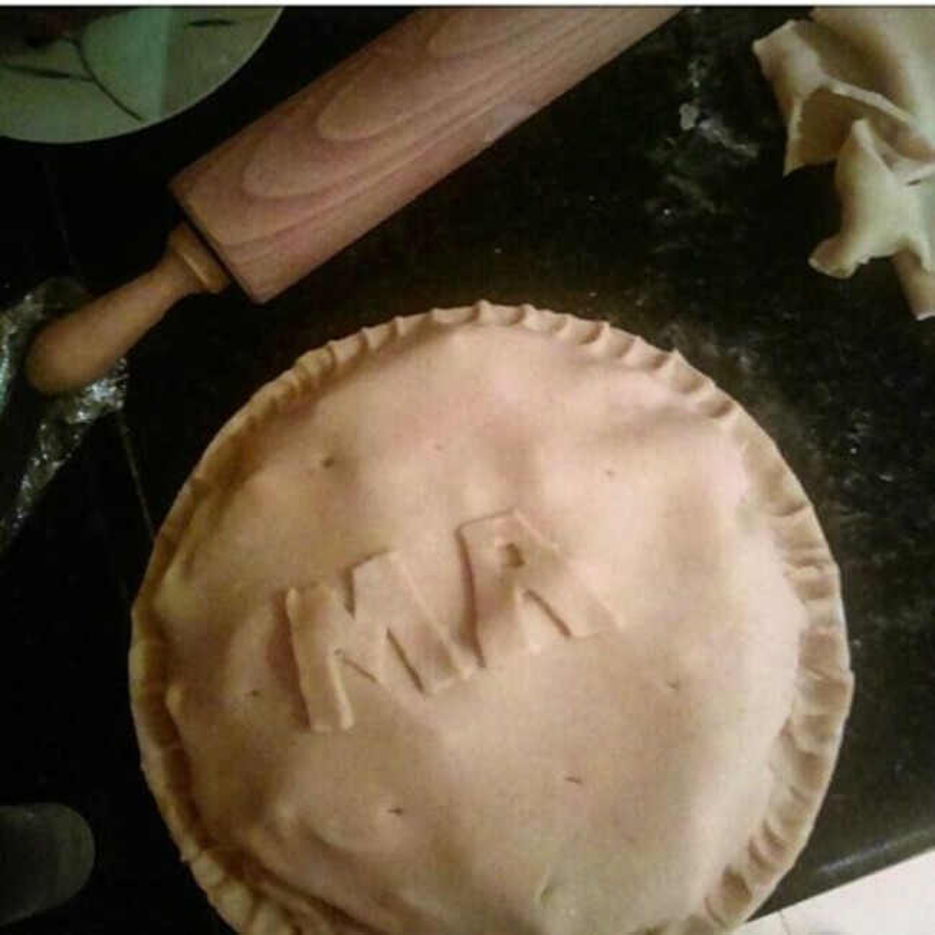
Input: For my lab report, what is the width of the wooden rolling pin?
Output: Approx. 0.055 m
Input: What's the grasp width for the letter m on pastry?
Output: Approx. 0.046 m
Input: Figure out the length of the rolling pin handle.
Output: Approx. 0.081 m
